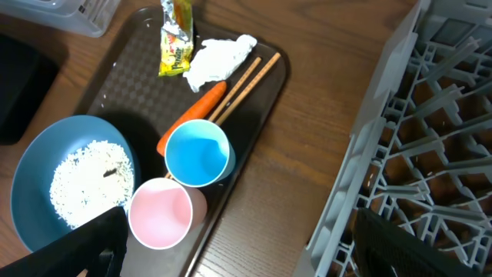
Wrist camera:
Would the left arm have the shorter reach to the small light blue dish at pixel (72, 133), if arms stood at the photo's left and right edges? Yes
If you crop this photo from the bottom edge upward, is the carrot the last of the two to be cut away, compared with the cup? Yes
